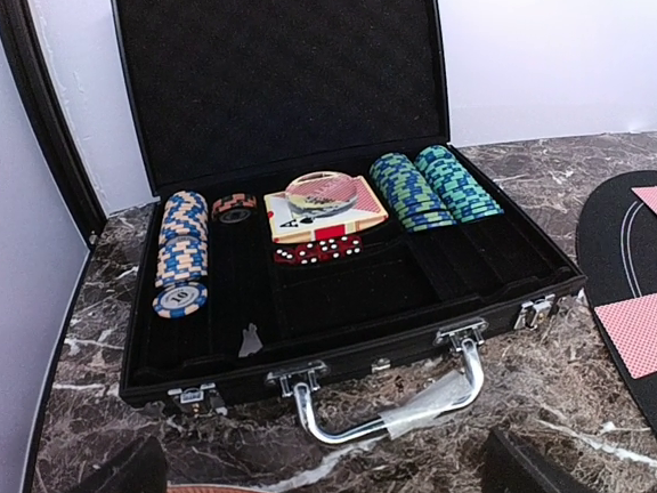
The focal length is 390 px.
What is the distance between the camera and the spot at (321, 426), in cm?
Looks like 18.6 cm.
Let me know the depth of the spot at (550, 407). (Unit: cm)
It's roughly 18.8 cm from the lens.
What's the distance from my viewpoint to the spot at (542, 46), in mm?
It's roughly 404 mm from the lens.
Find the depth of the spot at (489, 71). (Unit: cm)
It's 41.7 cm away.
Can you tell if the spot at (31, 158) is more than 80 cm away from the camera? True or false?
false
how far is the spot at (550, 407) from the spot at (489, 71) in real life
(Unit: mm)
Best guess: 387 mm.
